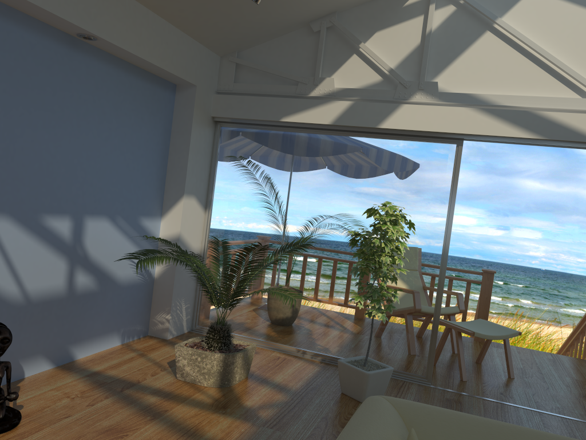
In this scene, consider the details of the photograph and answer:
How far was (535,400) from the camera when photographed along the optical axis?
13.1 ft

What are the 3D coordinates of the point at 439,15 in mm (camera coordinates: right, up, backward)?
(1173, 1631, -4057)

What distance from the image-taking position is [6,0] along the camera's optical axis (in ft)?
8.90

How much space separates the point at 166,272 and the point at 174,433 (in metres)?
1.87

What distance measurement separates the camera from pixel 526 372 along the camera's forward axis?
4778 millimetres

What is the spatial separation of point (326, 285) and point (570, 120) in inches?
88.6

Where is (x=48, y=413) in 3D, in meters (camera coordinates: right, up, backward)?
(-1.35, -1.06, -2.80)

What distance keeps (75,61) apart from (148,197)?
127 centimetres

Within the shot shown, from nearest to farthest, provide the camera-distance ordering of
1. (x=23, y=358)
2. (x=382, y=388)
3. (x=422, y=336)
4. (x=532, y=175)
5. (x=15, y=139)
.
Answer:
(x=15, y=139), (x=23, y=358), (x=382, y=388), (x=422, y=336), (x=532, y=175)

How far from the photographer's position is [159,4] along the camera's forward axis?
3.58m

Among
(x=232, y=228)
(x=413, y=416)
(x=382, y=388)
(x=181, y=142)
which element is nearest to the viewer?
(x=413, y=416)

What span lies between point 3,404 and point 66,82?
194 cm

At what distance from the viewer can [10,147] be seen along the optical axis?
2.92 metres

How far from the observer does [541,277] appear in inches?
383

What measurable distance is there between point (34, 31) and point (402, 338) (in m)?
3.40

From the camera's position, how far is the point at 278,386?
143 inches

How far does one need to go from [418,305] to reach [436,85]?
1762 mm

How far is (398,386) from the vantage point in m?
3.94

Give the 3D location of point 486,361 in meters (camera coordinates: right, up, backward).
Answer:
(1.90, -1.39, -4.97)

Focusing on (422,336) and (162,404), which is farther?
(422,336)

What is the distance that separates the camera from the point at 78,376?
3.36 meters

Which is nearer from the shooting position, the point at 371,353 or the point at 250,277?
the point at 250,277

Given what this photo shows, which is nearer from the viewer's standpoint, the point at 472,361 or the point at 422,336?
the point at 422,336
